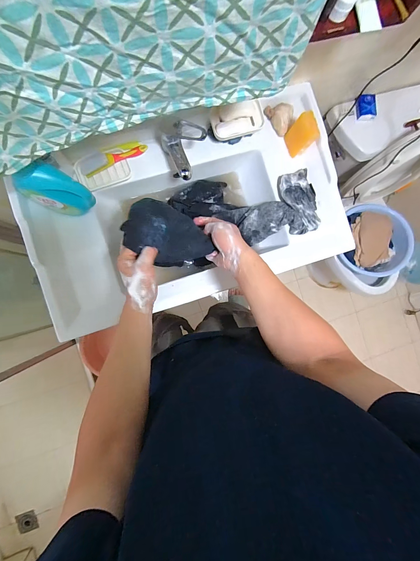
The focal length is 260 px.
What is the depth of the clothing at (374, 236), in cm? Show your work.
Edges: (370, 211), (370, 268)
True size across the view ≈ 25.9 cm
Size in the image = 268 - 211 = 57 px
Distance = focal length · true size / size in the image = 260 · 25.9 / 57 = 118.1 cm
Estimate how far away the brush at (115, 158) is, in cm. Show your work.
Edges: (85, 174), (147, 146)
True size across the view ≈ 17.3 cm
Size in the image = √((147 - 85)² + (174 - 146)²) = 68 px
Distance = focal length · true size / size in the image = 260 · 17.3 / 68 = 66.1 cm
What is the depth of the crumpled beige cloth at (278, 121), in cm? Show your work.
Edges: (281, 102), (281, 137)
True size across the view ≈ 9.5 cm
Size in the image = 137 - 102 = 35 px
Distance = focal length · true size / size in the image = 260 · 9.5 / 35 = 70.6 cm
